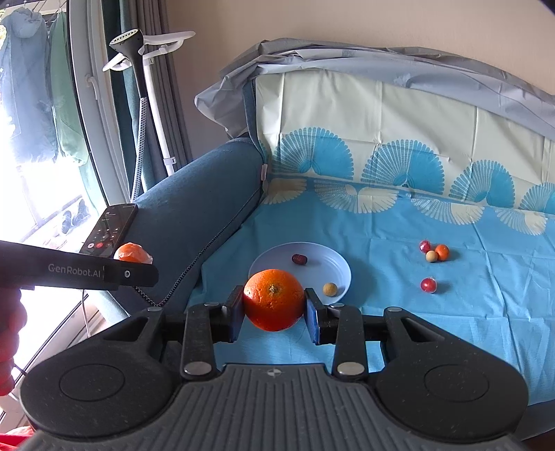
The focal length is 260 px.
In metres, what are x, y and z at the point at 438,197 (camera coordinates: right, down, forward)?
(0.521, -0.111, 0.706)

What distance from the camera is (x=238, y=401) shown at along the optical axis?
46 millimetres

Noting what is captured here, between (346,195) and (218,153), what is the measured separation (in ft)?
1.371

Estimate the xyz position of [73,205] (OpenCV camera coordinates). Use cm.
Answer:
(-182.1, -23.8, 181.1)

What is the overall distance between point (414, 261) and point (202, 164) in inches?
23.36

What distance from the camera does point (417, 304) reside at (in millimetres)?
425

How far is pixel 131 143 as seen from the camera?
926mm

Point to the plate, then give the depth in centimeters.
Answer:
(333, 264), 53.5 centimeters

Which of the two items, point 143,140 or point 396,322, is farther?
point 143,140

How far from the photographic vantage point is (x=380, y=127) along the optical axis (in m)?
0.700

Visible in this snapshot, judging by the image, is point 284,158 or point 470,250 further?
point 284,158

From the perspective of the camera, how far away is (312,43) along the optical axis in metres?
0.689

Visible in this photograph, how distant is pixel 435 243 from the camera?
56.0cm

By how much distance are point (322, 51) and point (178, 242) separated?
0.708m

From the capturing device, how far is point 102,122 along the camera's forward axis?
93.1 centimetres

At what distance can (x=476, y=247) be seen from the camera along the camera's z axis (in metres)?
0.517

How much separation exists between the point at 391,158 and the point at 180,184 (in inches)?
23.97

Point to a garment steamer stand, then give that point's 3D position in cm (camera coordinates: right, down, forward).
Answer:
(154,104), at (-44.4, -46.9, 80.0)

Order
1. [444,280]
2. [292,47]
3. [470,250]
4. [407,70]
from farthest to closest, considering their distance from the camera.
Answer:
[292,47]
[407,70]
[470,250]
[444,280]
